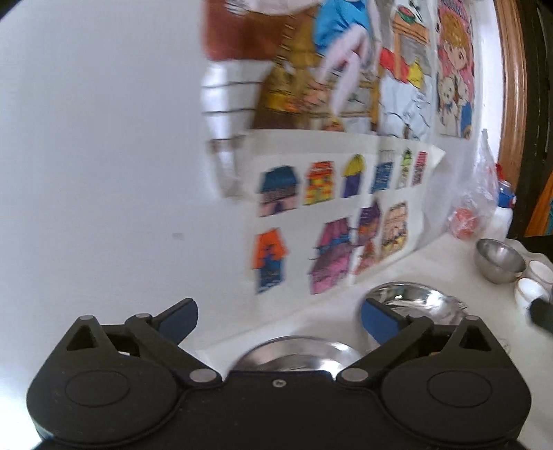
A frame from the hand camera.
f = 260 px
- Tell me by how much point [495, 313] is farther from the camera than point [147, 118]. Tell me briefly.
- 13.9cm more distance.
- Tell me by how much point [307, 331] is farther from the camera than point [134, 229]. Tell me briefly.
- 11.7cm more distance.
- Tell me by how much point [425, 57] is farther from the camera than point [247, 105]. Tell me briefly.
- 8.9cm more distance.
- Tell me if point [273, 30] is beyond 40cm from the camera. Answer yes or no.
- No
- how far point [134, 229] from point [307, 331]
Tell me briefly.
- Somewhere around 23.2cm.
